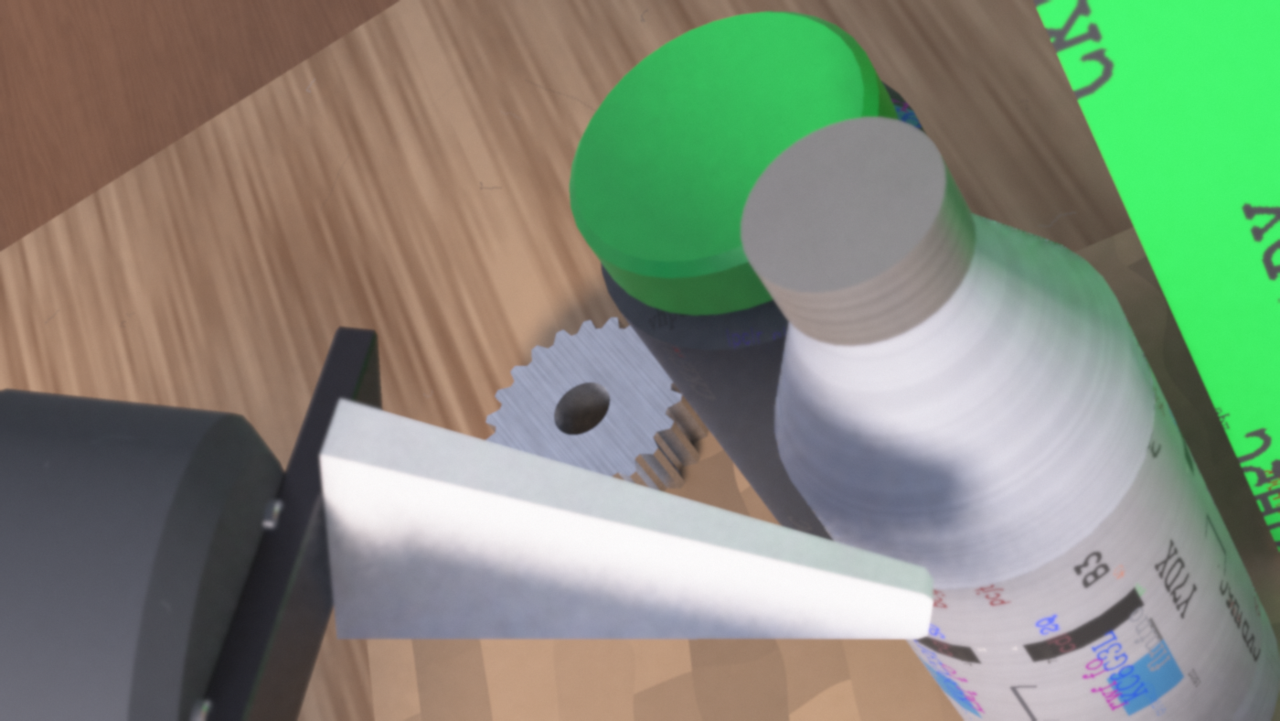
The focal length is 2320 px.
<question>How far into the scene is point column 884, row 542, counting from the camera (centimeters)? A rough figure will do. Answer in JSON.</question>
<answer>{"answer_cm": 34}</answer>
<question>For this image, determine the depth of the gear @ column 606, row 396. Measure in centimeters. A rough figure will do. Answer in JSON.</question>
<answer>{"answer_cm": 51}</answer>
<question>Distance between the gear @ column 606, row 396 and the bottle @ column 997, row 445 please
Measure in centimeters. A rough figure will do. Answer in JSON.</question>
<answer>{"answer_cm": 19}</answer>
